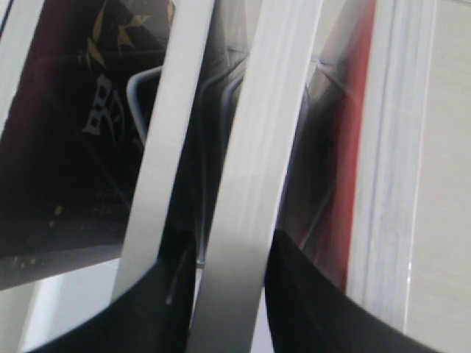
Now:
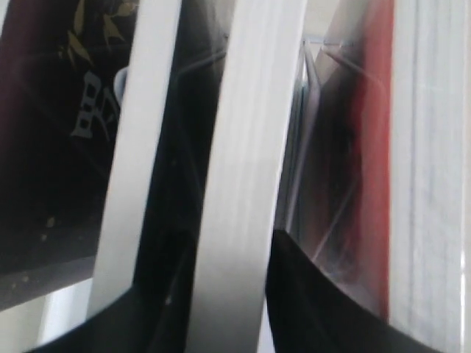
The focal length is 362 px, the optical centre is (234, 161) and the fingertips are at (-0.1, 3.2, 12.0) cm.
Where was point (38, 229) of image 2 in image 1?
[46, 216]
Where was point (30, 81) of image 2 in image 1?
[52, 80]
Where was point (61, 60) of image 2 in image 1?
[79, 63]
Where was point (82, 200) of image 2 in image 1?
[86, 192]
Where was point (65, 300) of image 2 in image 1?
[53, 290]
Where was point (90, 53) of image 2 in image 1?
[104, 58]
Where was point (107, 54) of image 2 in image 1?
[119, 59]
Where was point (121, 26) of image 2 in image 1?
[133, 35]
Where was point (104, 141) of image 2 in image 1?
[110, 139]
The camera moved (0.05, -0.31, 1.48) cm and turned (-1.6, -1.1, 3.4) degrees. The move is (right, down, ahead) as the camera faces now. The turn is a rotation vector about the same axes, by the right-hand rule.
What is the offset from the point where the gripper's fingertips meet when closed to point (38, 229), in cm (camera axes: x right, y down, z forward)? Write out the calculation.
Match in image 1: (46, 216)
Lens distortion: small
Corrected for the turn = (46, 216) rotated by (1.6, 1.1, -3.4) degrees = (59, 216)
Shift in x = 59 - 38 = 21 px
Pixels from centre = 59 - 234 = -175 px
Depth = (focal length · move right - pixels from centre · move ahead) / shift = (362 · 0.05 - (-175) · 1.48) / 21 = (18.1 - (-259)) / 21 = 277.1 / 21 = 13.2 cm
Right of the camera = (x - centre x) · depth / focal length = (38 - 234) · 13.2 / 362 = -7.1 cm
Down from the camera = (y - centre y) · depth / focal length = (229 - 161) · 13.2 / 362 = 2.5 cm
From the fingertips = (right, down, depth) - fingertips = (-7.1, 2.5, 13.2) - (-0.1, 3.2, 12.0) = (-7.0, -0.7, 1.2) cm
Between the fingers? no
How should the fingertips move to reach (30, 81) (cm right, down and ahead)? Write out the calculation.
Match in image 1: (52, 80)
Lens distortion: small
Corrected for the turn = (52, 80) rotated by (1.6, 1.1, -3.4) degrees = (55, 81)
Shift in x = 55 - 30 = 25 px
Pixels from centre = 55 - 234 = -179 px
Depth = (focal length · move right - pixels from centre · move ahead) / shift = (362 · 0.05 - (-179) · 1.48) / 25 = (18.1 - (-264.92)) / 25 = 283.02 / 25 = 11.3 cm
Right of the camera = (x - centre x) · depth / focal length = (30 - 234) · 11.3 / 362 = -6.4 cm
Down from the camera = (y - centre y) · depth / focal length = (81 - 161) · 11.3 / 362 = -2.5 cm
From the fingertips = (right, down, depth) - fingertips = (-6.4, -2.5, 11.3) - (-0.1, 3.2, 12.0) = (-6.3, -5.7, -0.7) cm
Between the fingers? no
